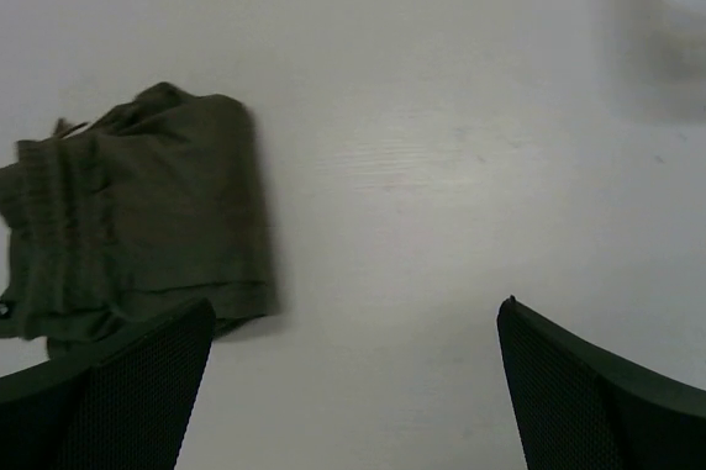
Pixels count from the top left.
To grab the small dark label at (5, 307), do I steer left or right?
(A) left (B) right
A
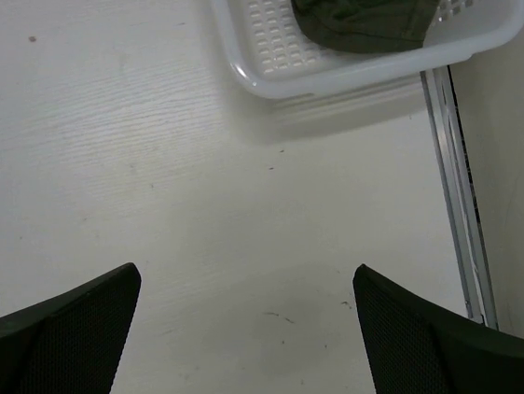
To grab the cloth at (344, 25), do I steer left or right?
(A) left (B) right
B
